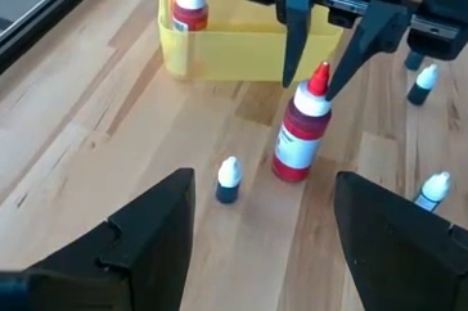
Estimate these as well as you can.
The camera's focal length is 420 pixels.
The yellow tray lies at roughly 42.3 centimeters from the camera.
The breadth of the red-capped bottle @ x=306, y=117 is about 3.3 centimeters.
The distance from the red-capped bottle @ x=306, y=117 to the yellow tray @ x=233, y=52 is 13.9 centimeters.
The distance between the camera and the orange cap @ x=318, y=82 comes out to 31.0 centimeters.
